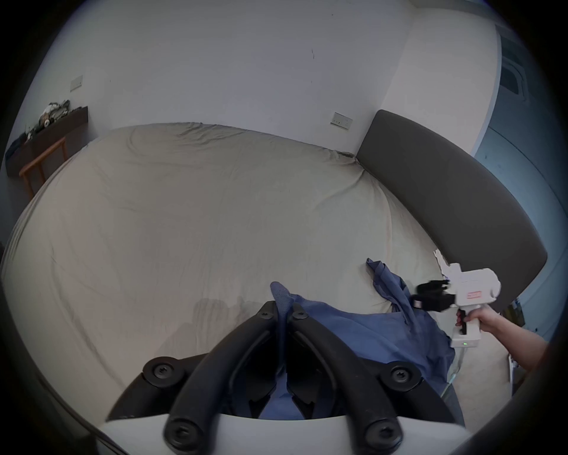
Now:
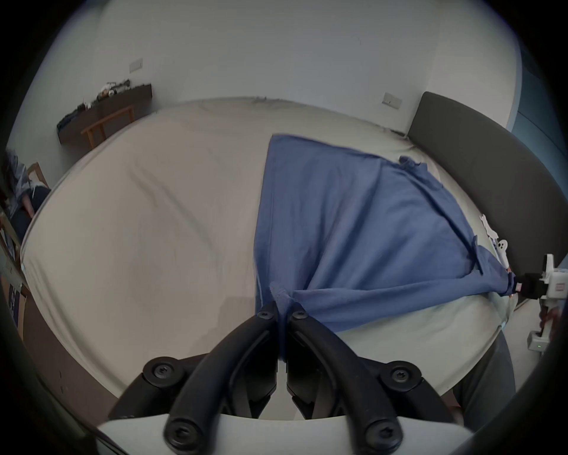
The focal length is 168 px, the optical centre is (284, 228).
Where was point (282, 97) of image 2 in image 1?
[219, 123]
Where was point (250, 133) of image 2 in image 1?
[157, 208]
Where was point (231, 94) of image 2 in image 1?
[165, 120]
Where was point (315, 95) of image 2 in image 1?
[255, 119]
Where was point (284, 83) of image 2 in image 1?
[221, 107]
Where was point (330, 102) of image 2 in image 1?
[272, 126]
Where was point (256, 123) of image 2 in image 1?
[171, 180]
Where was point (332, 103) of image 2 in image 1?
[275, 127]
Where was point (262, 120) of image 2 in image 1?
[180, 173]
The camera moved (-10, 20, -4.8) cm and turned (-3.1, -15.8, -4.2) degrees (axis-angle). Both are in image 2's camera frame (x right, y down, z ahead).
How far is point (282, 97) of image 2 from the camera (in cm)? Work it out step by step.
In image 1: (219, 123)
Lens distortion: too large to triangulate
Depth ~ 101.1 cm
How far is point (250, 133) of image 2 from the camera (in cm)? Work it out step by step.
In image 1: (157, 208)
Lens distortion: too large to triangulate
Depth ~ 45.6 cm
